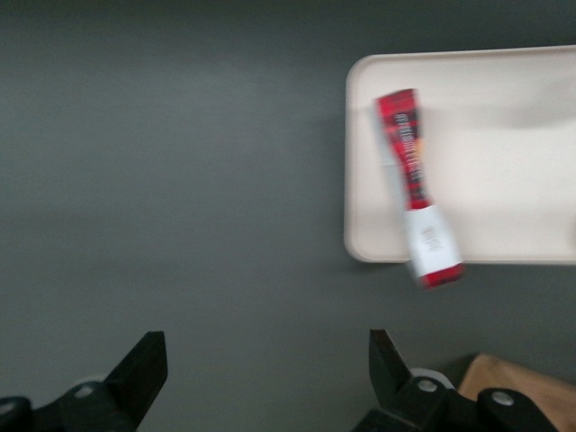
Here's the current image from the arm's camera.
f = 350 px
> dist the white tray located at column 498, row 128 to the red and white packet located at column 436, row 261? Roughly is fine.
approx. 0.19 metres
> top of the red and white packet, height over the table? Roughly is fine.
approx. 0.02 metres
